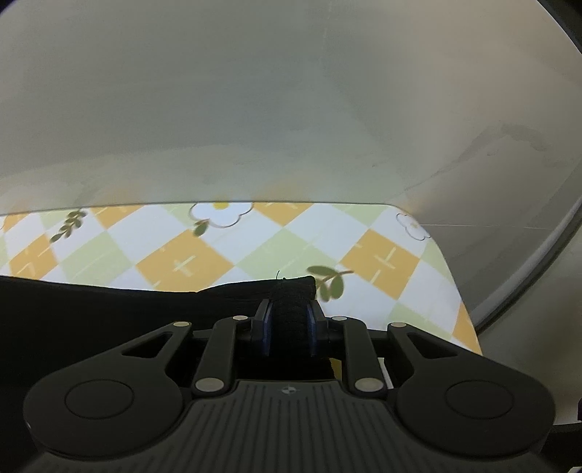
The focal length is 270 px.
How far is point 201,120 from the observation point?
16.0 centimetres

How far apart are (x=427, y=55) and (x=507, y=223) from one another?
267 mm

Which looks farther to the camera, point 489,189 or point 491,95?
point 489,189

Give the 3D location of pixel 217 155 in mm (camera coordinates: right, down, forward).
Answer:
(-57, -69, 183)

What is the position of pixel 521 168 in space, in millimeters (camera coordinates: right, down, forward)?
(241, -87, 206)

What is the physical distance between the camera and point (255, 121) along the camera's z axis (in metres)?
0.17

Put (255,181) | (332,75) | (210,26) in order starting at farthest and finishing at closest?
(255,181) → (332,75) → (210,26)

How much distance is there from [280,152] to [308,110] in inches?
1.51

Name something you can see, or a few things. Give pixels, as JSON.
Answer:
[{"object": "black pants", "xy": [109, 309]}]

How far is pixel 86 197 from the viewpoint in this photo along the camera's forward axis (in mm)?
188

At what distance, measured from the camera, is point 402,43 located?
4.82 inches

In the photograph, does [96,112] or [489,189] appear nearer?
[96,112]

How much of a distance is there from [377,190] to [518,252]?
0.35m

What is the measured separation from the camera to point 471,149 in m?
0.19

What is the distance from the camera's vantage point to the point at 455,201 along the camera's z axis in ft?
0.79

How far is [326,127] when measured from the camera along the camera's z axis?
0.570ft

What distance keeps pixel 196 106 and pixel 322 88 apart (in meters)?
0.08

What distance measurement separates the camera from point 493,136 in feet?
0.58
